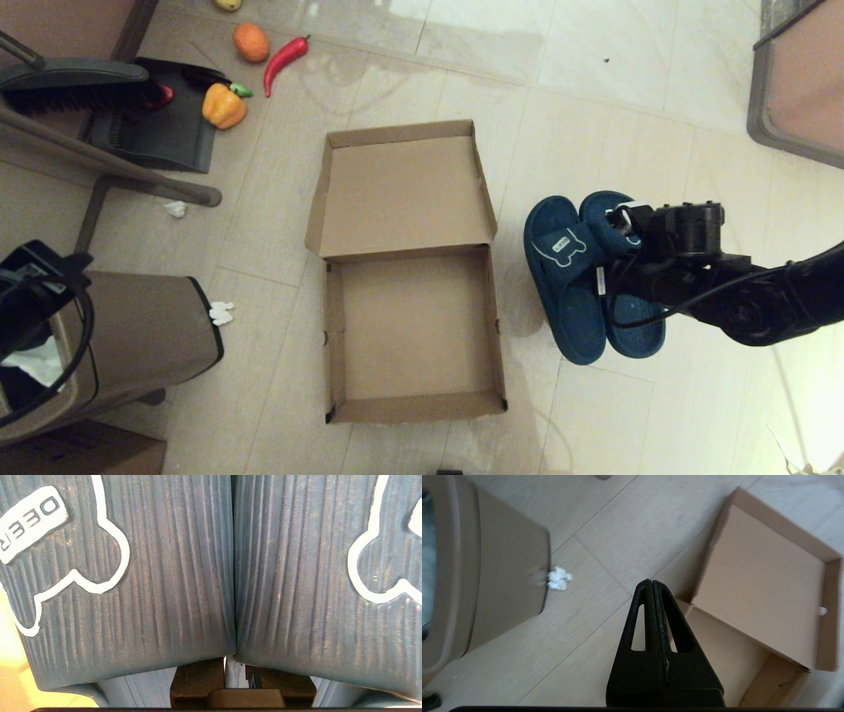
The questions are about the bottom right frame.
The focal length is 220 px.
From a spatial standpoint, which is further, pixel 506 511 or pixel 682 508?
pixel 682 508

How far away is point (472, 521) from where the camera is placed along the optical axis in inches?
9.15

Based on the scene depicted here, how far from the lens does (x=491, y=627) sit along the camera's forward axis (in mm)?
294

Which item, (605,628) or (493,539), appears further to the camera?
(605,628)

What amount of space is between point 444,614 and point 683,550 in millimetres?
490

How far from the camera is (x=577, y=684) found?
568mm

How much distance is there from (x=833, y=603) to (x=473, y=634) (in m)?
0.737

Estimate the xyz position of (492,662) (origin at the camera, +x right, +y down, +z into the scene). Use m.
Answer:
(-0.362, 0.173, 0.547)

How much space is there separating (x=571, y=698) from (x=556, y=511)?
19.20 inches

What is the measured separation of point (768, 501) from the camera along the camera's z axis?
0.555 metres

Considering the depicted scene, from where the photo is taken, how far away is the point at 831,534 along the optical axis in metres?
0.578

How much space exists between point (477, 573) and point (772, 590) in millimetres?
576

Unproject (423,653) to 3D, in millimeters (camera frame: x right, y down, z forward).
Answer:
(-213, 59, 215)

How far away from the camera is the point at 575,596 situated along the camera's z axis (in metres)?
0.549

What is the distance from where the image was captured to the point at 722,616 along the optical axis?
0.445 meters

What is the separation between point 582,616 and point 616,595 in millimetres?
106

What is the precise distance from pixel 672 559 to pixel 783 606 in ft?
0.947

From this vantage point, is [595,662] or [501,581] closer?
[501,581]

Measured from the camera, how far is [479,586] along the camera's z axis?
25.2 cm

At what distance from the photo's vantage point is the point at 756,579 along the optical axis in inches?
19.42

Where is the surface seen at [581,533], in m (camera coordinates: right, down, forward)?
(-0.129, -0.160, 0.534)
